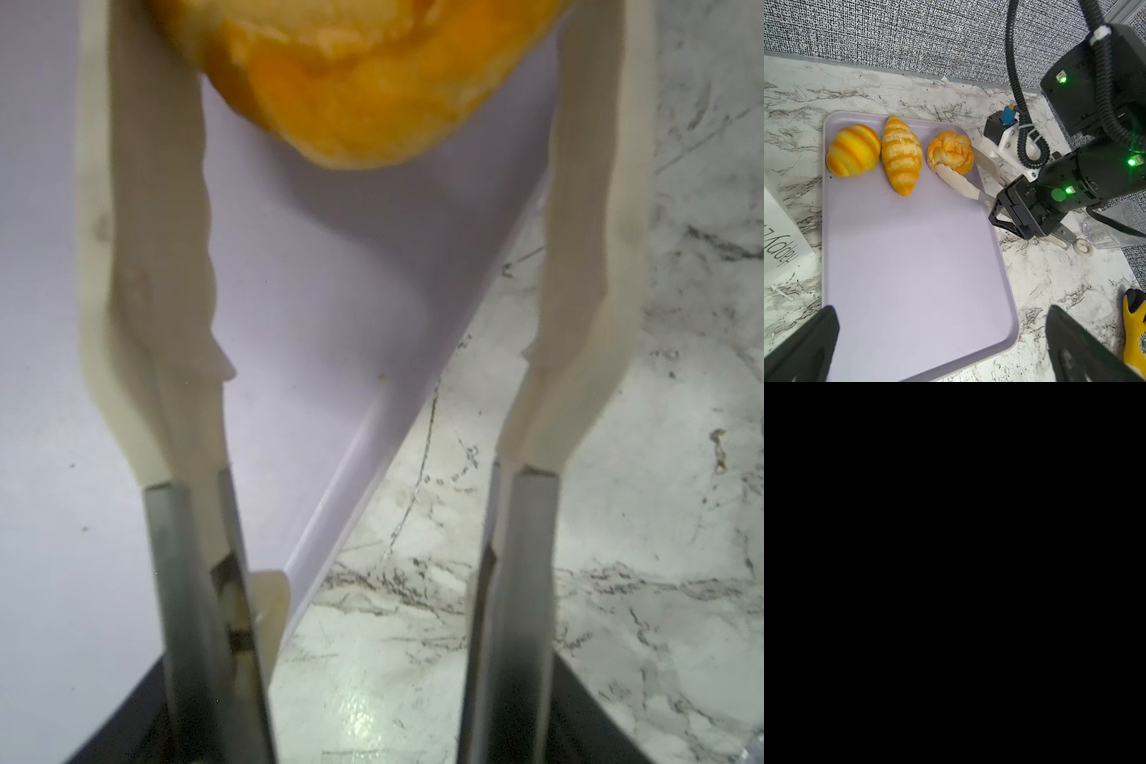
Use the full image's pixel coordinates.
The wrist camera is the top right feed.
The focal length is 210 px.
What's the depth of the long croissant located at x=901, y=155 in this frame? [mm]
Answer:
326 mm.
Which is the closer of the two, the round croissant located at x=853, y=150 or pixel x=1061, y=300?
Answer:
The round croissant located at x=853, y=150.
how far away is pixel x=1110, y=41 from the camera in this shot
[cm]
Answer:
16.8 cm.
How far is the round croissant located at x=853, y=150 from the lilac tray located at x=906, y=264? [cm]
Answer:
17.0 cm.
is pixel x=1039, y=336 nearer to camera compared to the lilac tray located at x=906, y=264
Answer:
No.
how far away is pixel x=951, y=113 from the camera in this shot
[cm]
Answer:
47.7 cm.
